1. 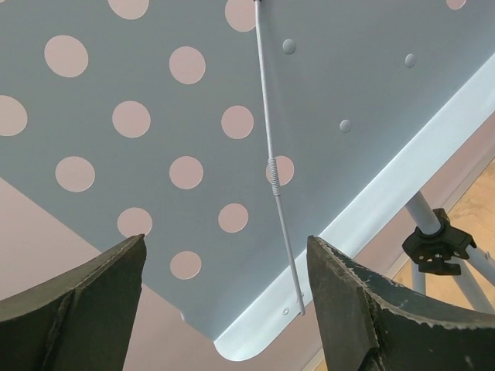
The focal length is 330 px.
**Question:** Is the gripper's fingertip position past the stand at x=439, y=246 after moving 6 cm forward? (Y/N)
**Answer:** N

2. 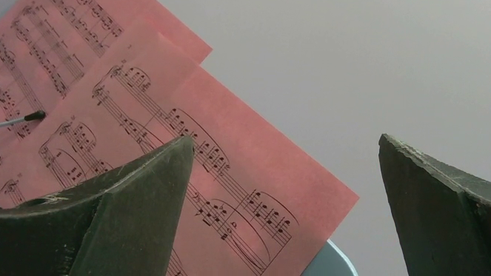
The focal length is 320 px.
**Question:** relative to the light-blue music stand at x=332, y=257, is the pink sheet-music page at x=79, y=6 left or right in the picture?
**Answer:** Left

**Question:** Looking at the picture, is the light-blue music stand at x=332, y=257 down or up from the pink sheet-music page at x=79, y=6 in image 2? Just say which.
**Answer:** Down

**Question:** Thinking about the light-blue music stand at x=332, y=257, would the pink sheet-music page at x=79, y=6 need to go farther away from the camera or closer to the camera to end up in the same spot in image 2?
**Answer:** Closer

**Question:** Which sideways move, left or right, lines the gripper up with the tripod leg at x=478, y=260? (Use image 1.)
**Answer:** Right

